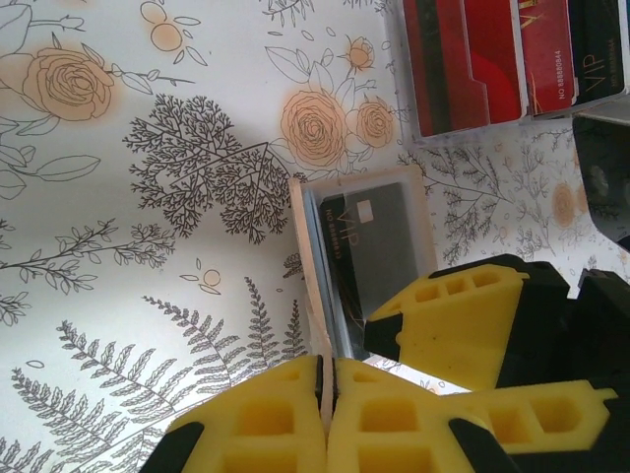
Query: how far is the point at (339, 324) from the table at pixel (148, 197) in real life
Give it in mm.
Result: approx. 104 mm
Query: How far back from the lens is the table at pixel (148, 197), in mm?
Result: approx. 153 mm
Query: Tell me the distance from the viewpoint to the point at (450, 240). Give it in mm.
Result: approx. 253 mm
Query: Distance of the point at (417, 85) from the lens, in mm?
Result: approx. 224 mm
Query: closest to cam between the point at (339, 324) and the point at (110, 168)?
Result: the point at (110, 168)
